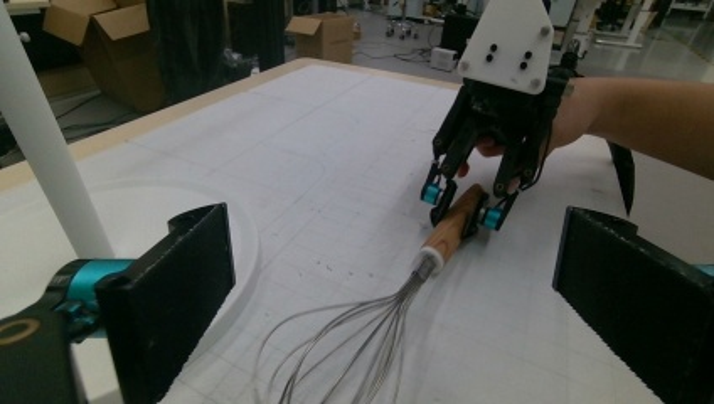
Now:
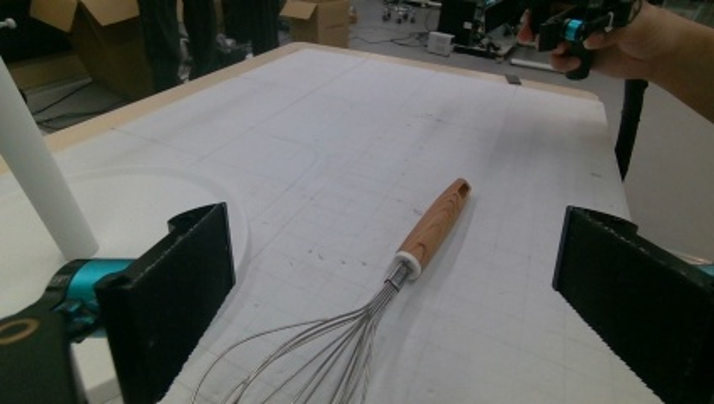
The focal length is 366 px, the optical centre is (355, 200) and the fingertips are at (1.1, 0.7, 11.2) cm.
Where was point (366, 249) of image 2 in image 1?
[373, 261]
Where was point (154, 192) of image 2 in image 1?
[167, 204]
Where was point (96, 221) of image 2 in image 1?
[113, 231]
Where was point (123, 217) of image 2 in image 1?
[138, 227]
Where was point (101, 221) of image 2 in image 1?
[117, 231]
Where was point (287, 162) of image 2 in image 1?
[295, 175]
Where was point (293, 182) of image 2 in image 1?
[302, 195]
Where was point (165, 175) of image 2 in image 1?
[178, 187]
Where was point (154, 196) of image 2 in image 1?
[167, 207]
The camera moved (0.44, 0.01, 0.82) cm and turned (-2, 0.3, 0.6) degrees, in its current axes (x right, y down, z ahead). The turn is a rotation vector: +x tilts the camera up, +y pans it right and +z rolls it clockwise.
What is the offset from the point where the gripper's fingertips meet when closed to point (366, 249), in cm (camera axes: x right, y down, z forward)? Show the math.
Match in image 1: (373, 261)
Lens distortion: small
Without the rotation = (373, 261) rotated by (2, -0.3, -0.6) degrees = (372, 248)
Shift in x = 372 − 366 = 6 px, too small to triangulate
Estimated depth ≈ 25.8 cm
Right of the camera = (x − centre x) × depth ÷ focal length = (366 − 355) × 25.8 ÷ 366 = 0.8 cm
Down from the camera = (y − centre y) × depth ÷ focal length = (249 − 200) × 25.8 ÷ 366 = 3.5 cm
From the fingertips = (right, down, depth) − fingertips = (0.8, 3.5, 25.8) − (1.1, 0.7, 11.2) = (-0.3, 2.8, 14.6) cm
Would closing now pinch that exact spot? no
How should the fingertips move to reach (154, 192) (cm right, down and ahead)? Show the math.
Match in image 1: (167, 204)
Lens distortion: small
Without the rotation = (167, 204) rotated by (2, -0.3, -0.6) degrees = (165, 193)
Shift in x = 165 − 154 = 11 px
Pixels from centre = 165 − 355 = -190 px
Depth = (focal length × move right − pixels from centre × move ahead) ÷ shift = (366 × 0.44 − (-190) × 0.82) ÷ 11 = (161.04 − (-155.8)) ÷ 11 = 316.84 ÷ 11 = 28.8 cm
Right of the camera ≈ -16.0 cm
Down from the camera ≈ -0.7 cm
From the fingertips = (right, down, depth) − fingertips = (-16.0, -0.7, 28.8) − (1.1, 0.7, 11.2) = (-17.1, -1.4, 17.6) cm
Would closing now pinch that exact spot? no
